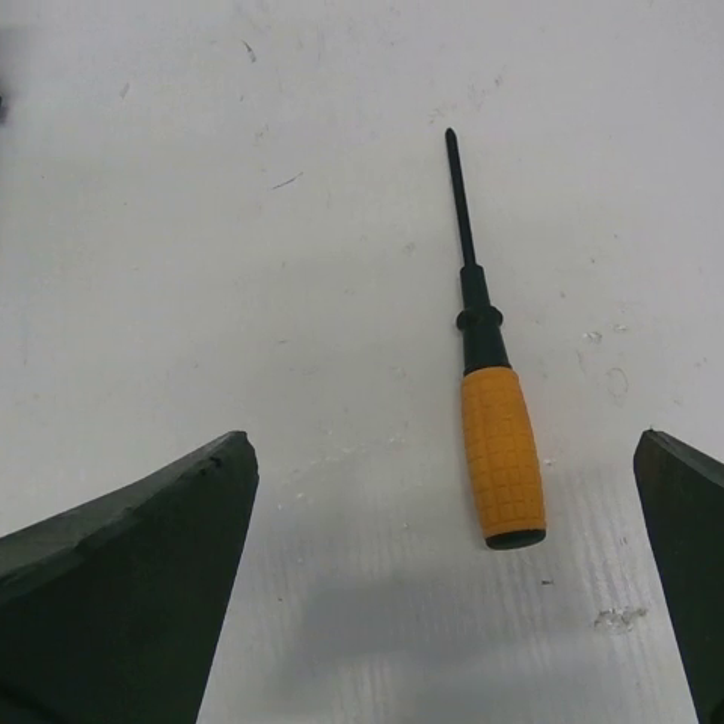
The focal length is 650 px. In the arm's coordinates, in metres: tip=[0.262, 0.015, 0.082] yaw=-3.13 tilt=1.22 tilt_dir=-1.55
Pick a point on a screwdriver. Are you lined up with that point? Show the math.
Screwdriver: at (503, 466)
Where the gripper would land if lowered straight down: (454, 493)
Offset right in the picture ≈ 0.015 m
Offset up in the picture ≈ 0.006 m
Picture right, in the arm's axes = (cos(yaw), sin(yaw)) = (cos(-3.13), sin(-3.13)) = (-1.000, -0.012)
Picture up, in the arm's axes = (-sin(yaw), cos(yaw)) = (0.012, -1.000)
Move = offset right × picture right + offset up × picture up = 0.015 × (-1.000, -0.012) + 0.006 × (0.012, -1.000) = (-0.015, -0.006) m
Target = tip + move = (0.262, 0.015) + (-0.015, -0.006) = (0.247, 0.009) m
Length of the move = √((-0.015)² + (-0.006)²) = 0.016 m
Lined up (within 0.02 m)? 0.016 < 0.02, so yes
